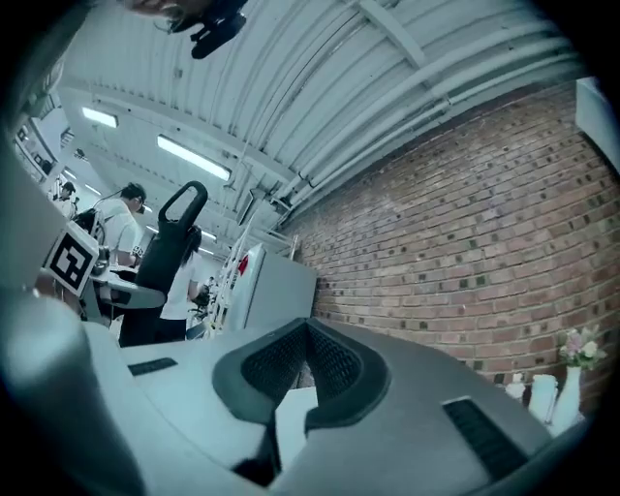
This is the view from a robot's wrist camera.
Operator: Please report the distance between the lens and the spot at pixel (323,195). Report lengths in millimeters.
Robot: 1961 millimeters
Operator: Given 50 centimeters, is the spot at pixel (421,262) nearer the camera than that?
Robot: nope
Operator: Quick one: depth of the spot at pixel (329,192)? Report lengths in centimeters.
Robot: 184.0 centimeters
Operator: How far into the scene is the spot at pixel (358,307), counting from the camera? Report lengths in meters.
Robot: 0.886 meters
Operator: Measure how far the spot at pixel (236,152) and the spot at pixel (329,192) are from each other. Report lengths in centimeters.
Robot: 135.0 centimeters
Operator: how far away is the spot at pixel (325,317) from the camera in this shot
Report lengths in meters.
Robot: 1.076 meters
